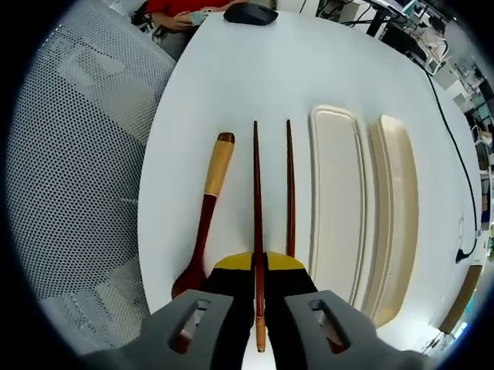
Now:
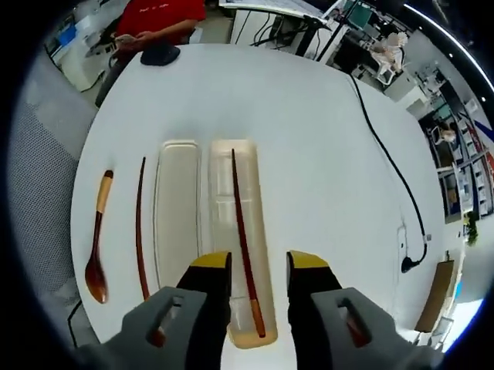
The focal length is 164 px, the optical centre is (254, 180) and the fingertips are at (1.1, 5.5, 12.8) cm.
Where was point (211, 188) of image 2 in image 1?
[377, 165]
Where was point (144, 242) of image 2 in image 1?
[298, 226]
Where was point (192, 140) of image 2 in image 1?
[346, 110]
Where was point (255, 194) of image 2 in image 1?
[405, 175]
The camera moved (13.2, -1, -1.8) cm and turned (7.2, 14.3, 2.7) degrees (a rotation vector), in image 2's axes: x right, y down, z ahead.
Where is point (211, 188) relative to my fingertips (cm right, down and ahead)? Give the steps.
In image 1: (377, 165)
Lens distortion: too large to triangulate
Depth ≈ 17.8 cm
Right of the camera = (x - centre x) * depth / focal length = (211 - 254) * 17.8 / 164 = -4.7 cm
Down from the camera = (y - centre y) * depth / focal length = (188 - 180) * 17.8 / 164 = 0.9 cm
From the fingertips = (right, down, depth) - fingertips = (-4.7, 0.9, 17.8) - (1.1, 5.5, 12.8) = (-5.8, -4.6, 5.0) cm
Between the fingers? no
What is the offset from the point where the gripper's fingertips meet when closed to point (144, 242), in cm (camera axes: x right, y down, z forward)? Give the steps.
In image 1: (298, 226)
Lens distortion: too large to triangulate
Depth ≈ 14.2 cm
Right of the camera ≈ -12.3 cm
Down from the camera ≈ 6.9 cm
From the fingertips = (right, down, depth) - fingertips = (-12.3, 6.9, 14.2) - (1.1, 5.5, 12.8) = (-13.4, 1.4, 1.4) cm
Between the fingers? no
